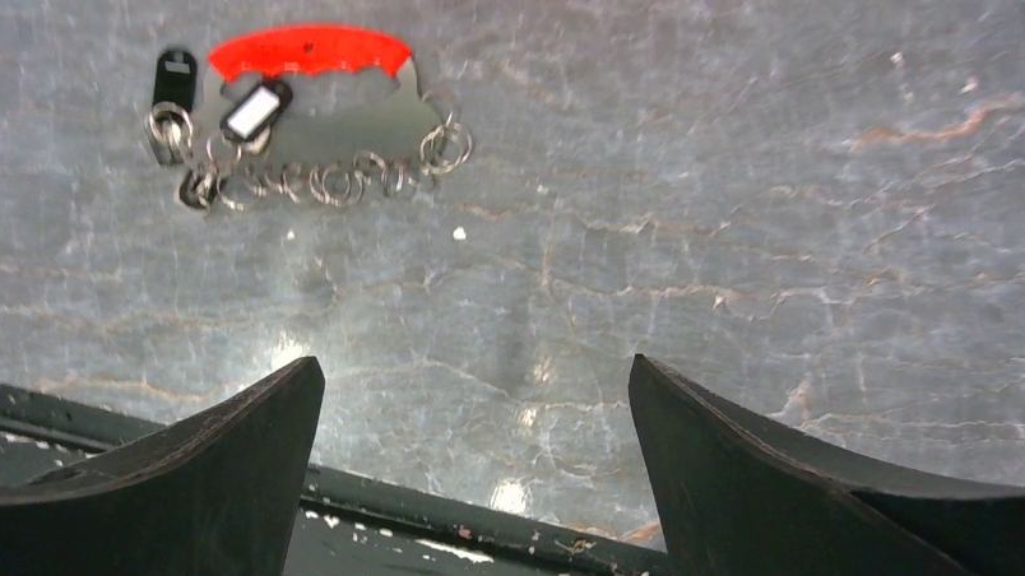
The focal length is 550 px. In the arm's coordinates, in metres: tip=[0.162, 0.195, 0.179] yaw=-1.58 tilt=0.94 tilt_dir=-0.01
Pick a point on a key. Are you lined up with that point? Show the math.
Key: pixel (175, 77)
Where the gripper would land if lowered vertically: (478, 353)
Error right in the image ≈ -0.177 m
Error up in the image ≈ 0.163 m
Image right, in the arm's axes = (cos(yaw), sin(yaw)) = (cos(-1.58), sin(-1.58)) = (-0.009, -1.000)
Image up, in the arm's axes = (-sin(yaw), cos(yaw)) = (1.000, -0.009)
Move = error right * image right + error up * image up = -0.177 * (-0.009, -1.000) + 0.163 * (1.000, -0.009) = (0.165, 0.176) m
Target = tip + move = (0.162, 0.195) + (0.165, 0.176) = (0.327, 0.371) m
Length of the move = sqrt(0.165^2 + 0.176^2) = 0.241 m
Lined up (within 0.02 m)? 0.241 >= 0.02, so no
